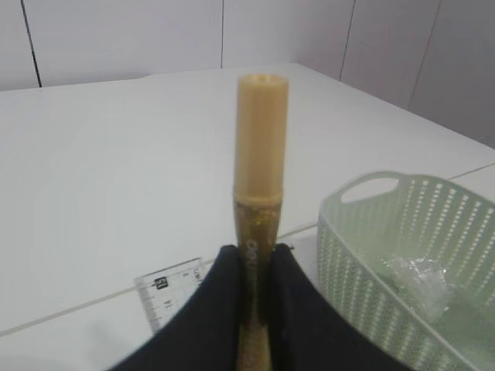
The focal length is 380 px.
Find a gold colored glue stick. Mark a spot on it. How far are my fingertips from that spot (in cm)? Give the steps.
Where the fingertips would meet: at (255, 272), depth ≈ 12.0 cm
Gold colored glue stick: at (261, 186), depth ≈ 9.8 cm
Forward = object depth - fingertip depth = 9.8 - 12.0 = -2.2 cm
Right of the fingertips ≈ 0.1 cm
Down from the fingertips ≈ -2.8 cm
Distance = sqrt(forward^2 + right^2 + down^2) = sqrt((-2.2)^2 + 0.1^2 + (-2.8)^2) = 3.6 cm
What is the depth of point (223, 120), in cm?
65.4
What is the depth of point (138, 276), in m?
0.344
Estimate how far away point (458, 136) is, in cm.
66.0
